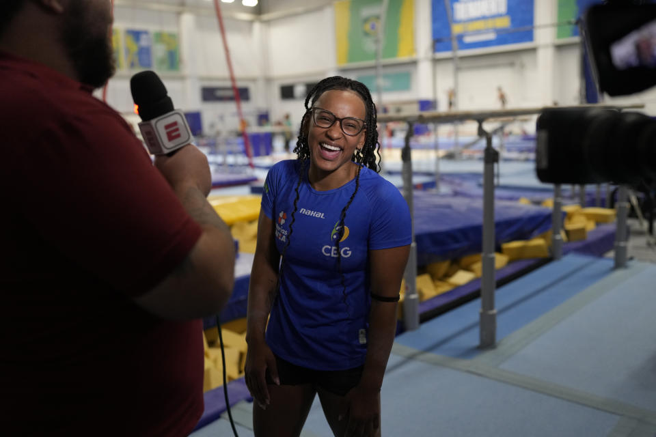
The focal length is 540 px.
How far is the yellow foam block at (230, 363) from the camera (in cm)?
285.5
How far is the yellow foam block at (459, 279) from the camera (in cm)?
414.5
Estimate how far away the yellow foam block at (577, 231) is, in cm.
529.7
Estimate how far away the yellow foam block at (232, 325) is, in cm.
322.7
